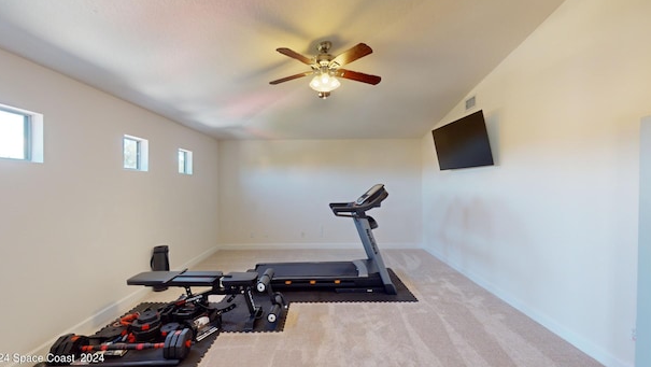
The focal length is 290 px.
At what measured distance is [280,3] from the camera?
209 centimetres

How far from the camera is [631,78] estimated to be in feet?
6.71

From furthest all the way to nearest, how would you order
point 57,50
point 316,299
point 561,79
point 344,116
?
1. point 344,116
2. point 316,299
3. point 561,79
4. point 57,50

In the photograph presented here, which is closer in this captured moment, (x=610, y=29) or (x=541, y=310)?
(x=610, y=29)

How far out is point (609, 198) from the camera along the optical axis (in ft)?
7.22

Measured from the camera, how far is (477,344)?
2.48 meters

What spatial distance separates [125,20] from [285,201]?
178 inches

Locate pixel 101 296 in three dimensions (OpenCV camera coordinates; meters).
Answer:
(-2.25, 1.13, 2.85)

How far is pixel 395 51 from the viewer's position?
3049 millimetres

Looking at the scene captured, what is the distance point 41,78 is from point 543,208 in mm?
4553

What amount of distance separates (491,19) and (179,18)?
2717mm

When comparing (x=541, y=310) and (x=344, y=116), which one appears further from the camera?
(x=344, y=116)

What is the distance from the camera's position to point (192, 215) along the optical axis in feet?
16.2

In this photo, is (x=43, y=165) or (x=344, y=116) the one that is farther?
(x=344, y=116)

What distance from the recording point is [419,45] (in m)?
2.99

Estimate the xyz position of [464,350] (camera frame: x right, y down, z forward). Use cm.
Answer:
(114, 137, 240)

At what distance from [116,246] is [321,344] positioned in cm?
242

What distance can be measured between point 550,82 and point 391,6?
170 cm

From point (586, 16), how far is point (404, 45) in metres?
1.45

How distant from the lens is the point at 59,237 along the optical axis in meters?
2.41

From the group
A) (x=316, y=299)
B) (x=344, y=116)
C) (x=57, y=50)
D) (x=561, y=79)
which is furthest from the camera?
(x=344, y=116)

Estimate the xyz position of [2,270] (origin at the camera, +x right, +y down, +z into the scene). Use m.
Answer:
(-2.25, 0.61, 1.96)

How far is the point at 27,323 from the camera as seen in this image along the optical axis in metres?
2.12
